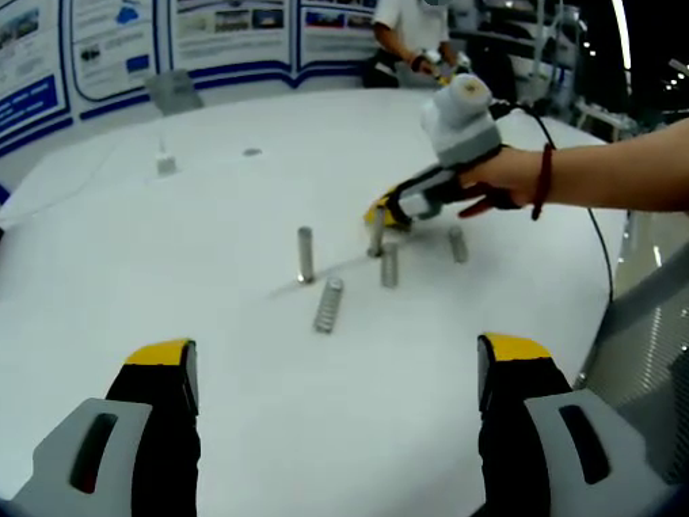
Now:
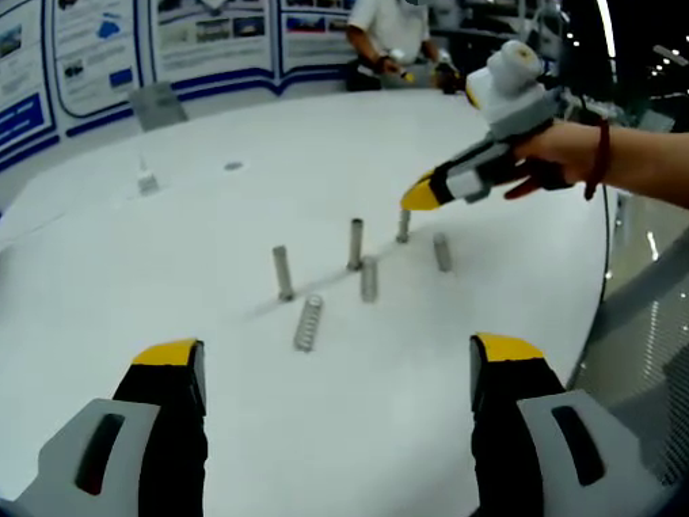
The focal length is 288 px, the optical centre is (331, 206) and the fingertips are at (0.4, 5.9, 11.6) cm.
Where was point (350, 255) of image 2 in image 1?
[371, 241]
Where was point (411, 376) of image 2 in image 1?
[425, 366]
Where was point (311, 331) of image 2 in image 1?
[331, 314]
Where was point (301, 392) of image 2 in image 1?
[320, 375]
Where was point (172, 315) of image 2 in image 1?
[188, 297]
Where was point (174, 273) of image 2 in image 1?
[191, 254]
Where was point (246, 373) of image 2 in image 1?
[263, 355]
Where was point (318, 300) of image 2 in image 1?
[338, 283]
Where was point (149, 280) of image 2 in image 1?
[165, 260]
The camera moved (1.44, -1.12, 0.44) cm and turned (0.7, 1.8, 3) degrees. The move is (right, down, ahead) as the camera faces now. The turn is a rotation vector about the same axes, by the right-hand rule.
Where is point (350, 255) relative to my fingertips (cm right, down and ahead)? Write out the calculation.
Match in image 1: (371, 241)
Lens distortion: small
With the camera's turn undone = (371, 241) rotated by (-0.7, -1.8, -3) degrees = (364, 243)
Disparity in x = 364 - 350 = 14 px
Pixels from centre = 364 - 331 = 33 px
Depth = (focal length * move right - pixels from centre * move ahead) / disparity = (288 * 1.44 - 33 * 0.44) / 14 = (414.72 - 14.52) / 14 = 400.2 / 14 = 28.6 cm
Right of the camera = (x - centre x) * depth / focal length = (350 - 331) * 28.6 / 288 = 1.9 cm
Down from the camera = (y - centre y) * depth / focal length = (255 - 206) * 28.6 / 288 = 4.9 cm
Offset = (right, down, depth) - fingertips = (1.9, 4.9, 28.6) - (0.4, 5.9, 11.6) = (1.5, -1.0, 17.0) cm
Between the fingers? no
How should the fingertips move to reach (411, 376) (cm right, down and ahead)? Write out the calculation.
Match in image 1: (425, 366)
Lens distortion: too large to triangulate
Depth by eye ~ 18.8 cm
Right of the camera ~ 6.2 cm
Down from the camera ~ 13.1 cm
Offset = (right, down, depth) - fingertips = (6.2, 13.1, 18.8) - (0.4, 5.9, 11.6) = (5.8, 7.2, 7.2) cm
Between the fingers? no
